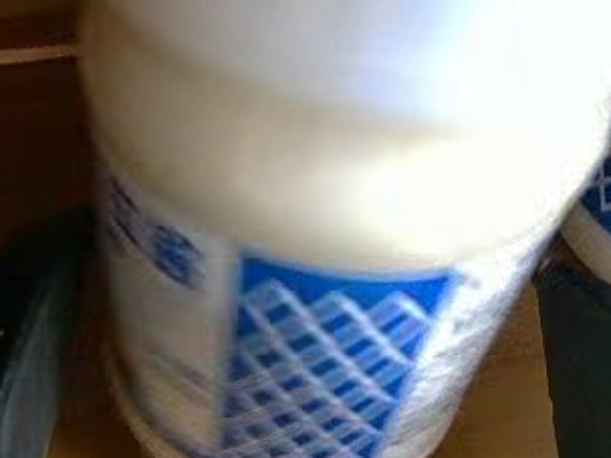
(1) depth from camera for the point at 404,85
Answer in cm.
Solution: It's 6.0 cm away.
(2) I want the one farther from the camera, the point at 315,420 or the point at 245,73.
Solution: It would be the point at 315,420.
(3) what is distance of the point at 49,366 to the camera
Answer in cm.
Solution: I'd say 8.8 cm.
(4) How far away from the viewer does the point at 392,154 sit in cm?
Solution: It's 6.5 cm away.
